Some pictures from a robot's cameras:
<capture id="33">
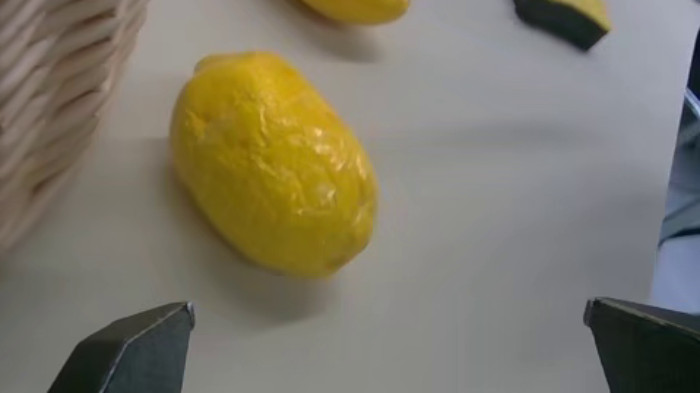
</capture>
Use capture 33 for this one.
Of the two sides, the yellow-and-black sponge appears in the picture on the right.
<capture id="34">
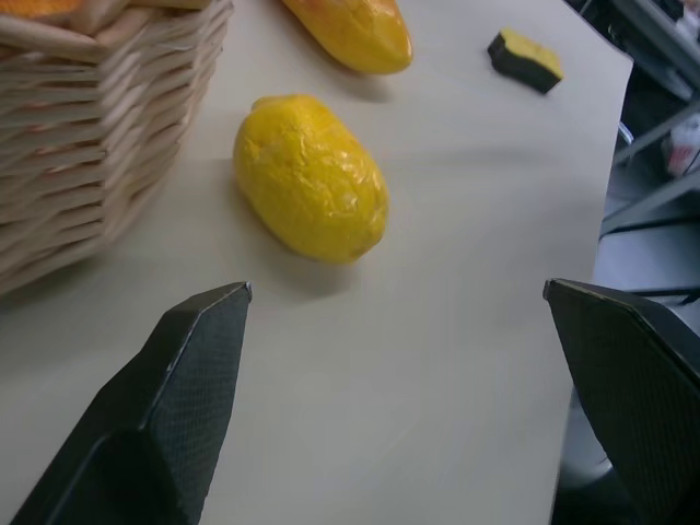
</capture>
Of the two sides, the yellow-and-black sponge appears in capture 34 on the right.
